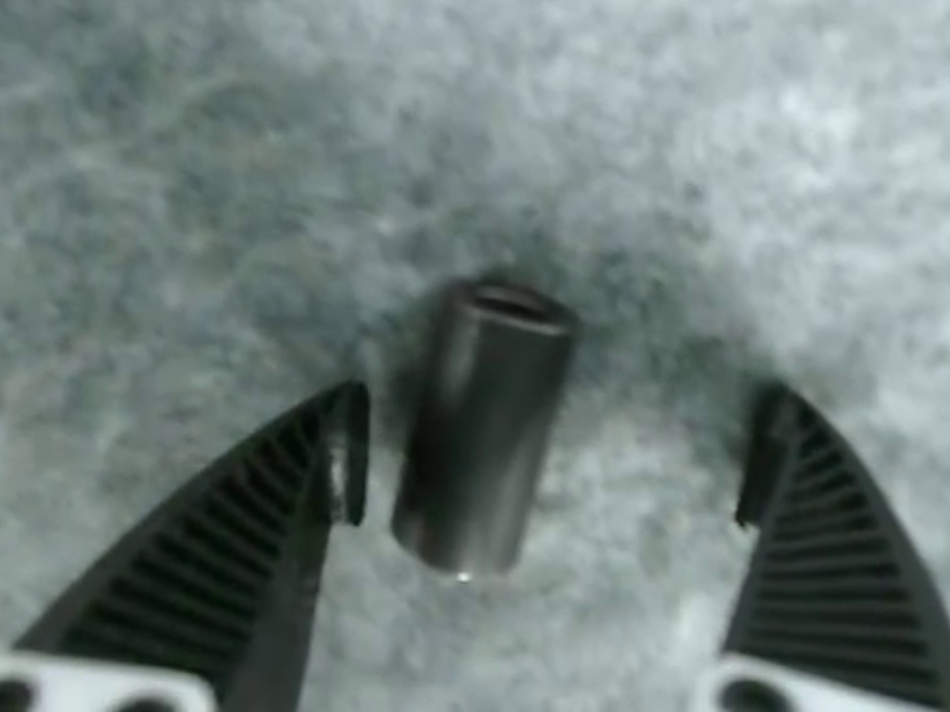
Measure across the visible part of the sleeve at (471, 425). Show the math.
True span ≈ 1.9 cm
Endpoints: (416, 410), (547, 446)
Span in the image = sqrt((547 - 416)^2 + (446 - 410)^2) = 136 px
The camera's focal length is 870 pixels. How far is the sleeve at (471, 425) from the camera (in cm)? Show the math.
Depth = focal length * true span / span in the image = 870 * 1.9 / 136 = 12.2 cm
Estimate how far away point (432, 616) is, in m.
0.14
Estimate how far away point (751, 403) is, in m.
0.13
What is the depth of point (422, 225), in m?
0.13
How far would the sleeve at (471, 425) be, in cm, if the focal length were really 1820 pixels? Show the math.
Depth = focal length * true span / span in the image = 1820 * 1.9 / 136 = 25.4 cm
